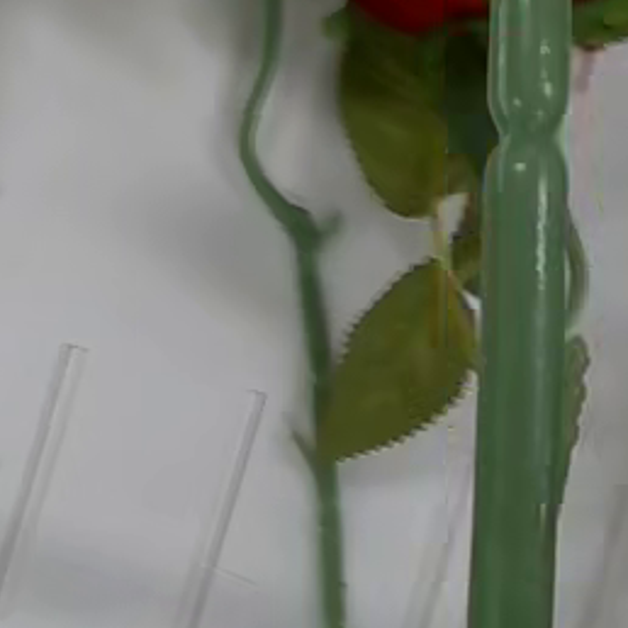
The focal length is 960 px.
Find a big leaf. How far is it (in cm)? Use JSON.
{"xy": [419, 349], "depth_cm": 22.7}
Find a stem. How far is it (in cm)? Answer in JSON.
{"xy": [300, 230], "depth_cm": 24.9}
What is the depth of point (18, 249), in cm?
24.0
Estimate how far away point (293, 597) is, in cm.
25.1
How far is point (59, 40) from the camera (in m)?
0.241
